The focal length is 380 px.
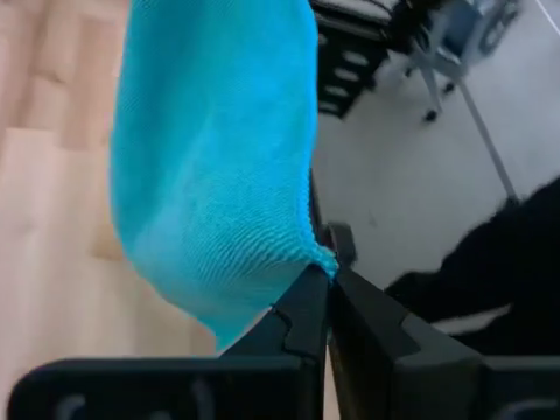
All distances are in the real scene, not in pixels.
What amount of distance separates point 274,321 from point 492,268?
800 millimetres

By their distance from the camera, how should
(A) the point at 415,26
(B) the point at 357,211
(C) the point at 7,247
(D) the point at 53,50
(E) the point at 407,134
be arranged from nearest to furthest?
(C) the point at 7,247 → (D) the point at 53,50 → (A) the point at 415,26 → (B) the point at 357,211 → (E) the point at 407,134

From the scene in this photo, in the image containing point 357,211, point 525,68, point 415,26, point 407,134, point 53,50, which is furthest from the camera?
point 525,68

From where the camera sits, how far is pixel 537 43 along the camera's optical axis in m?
2.938

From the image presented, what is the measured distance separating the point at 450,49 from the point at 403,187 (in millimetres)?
617

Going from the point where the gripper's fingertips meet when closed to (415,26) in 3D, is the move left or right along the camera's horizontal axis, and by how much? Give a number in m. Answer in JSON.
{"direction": "right", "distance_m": 0.230}

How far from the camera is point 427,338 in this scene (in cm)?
6.2

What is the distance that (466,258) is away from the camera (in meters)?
0.816

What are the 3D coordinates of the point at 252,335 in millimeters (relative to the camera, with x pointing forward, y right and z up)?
(65, -5, -22)

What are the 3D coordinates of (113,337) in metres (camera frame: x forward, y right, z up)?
(0.331, -0.144, -0.111)

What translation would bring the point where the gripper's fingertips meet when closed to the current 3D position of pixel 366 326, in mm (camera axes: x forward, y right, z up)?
(-41, 2, -1)

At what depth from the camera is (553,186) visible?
2.103ft

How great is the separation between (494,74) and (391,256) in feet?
5.874

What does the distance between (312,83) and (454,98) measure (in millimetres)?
2414

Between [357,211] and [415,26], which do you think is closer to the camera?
[415,26]

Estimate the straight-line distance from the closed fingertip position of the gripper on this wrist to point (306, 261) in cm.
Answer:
0.8

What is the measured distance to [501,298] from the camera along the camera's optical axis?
73.8cm

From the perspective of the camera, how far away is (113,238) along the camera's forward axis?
371 mm

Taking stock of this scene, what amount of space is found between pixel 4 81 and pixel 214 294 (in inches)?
16.28

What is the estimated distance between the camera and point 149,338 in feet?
1.113

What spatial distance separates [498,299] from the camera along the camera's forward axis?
0.745 m

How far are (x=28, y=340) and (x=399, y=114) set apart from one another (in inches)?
76.43

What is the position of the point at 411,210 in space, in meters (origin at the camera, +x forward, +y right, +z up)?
(1.668, 0.587, -0.003)

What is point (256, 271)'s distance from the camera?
12.7 cm

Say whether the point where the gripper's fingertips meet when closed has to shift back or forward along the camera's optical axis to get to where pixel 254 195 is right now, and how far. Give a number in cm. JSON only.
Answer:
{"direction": "forward", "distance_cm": 2.1}

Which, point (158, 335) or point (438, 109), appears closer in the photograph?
point (158, 335)

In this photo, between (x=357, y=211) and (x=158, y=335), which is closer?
(x=158, y=335)
